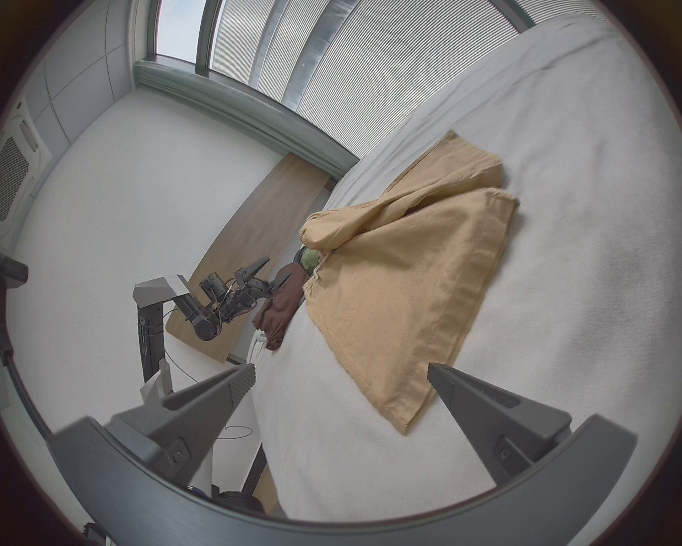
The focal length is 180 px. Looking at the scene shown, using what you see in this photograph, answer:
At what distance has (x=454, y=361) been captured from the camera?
0.402 ft

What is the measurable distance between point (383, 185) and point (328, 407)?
50.9 cm

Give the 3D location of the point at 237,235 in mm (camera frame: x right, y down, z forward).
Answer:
(-632, -229, 1020)

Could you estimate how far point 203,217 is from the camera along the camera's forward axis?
0.973 metres

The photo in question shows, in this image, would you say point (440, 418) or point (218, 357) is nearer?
point (440, 418)

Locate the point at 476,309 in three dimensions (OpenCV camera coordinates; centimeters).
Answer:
(11.0, 2.9, 12.6)

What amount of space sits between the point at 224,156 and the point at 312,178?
70.8 cm

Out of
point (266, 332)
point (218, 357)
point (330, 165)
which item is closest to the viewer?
point (266, 332)

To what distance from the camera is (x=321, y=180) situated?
53.44 inches

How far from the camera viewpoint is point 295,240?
1.179m

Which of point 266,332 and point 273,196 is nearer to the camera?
point 266,332

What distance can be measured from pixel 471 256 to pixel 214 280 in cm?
48.8

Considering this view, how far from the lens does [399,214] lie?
236 millimetres

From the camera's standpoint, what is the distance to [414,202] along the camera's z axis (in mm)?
207

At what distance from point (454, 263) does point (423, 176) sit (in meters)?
0.224

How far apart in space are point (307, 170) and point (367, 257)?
1.300 meters

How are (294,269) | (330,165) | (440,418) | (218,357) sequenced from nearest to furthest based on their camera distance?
(440,418) < (294,269) < (218,357) < (330,165)

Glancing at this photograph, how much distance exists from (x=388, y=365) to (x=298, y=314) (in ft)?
1.288

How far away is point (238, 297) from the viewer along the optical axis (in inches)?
15.14

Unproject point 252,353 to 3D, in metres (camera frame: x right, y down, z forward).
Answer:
(-0.432, 0.393, 0.807)

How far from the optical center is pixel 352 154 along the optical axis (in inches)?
49.32

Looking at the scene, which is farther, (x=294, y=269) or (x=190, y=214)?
(x=190, y=214)

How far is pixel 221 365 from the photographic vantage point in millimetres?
825
